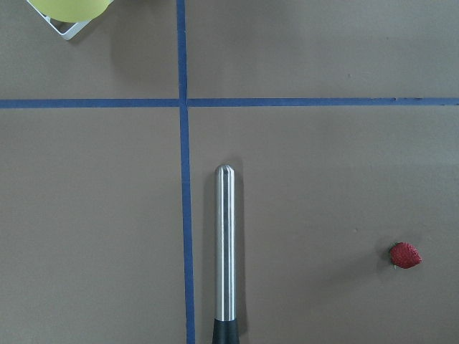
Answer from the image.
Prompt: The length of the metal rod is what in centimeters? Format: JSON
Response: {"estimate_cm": 17.2}

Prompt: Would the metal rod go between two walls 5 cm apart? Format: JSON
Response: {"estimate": true}

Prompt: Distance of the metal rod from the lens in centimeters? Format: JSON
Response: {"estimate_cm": 37.4}

